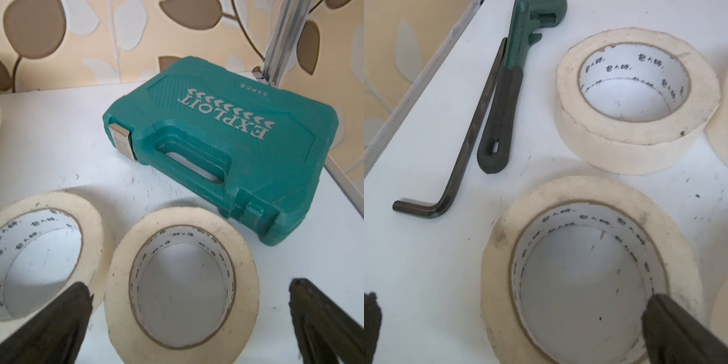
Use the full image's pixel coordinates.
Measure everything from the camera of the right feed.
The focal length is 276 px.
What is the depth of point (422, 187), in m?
0.231
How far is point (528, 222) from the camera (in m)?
0.165
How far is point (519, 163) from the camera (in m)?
0.229
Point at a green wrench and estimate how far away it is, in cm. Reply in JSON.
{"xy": [529, 29], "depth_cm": 29.0}
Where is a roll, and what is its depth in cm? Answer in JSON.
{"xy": [589, 189], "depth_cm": 16.9}
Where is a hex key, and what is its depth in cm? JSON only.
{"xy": [460, 161], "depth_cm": 23.4}
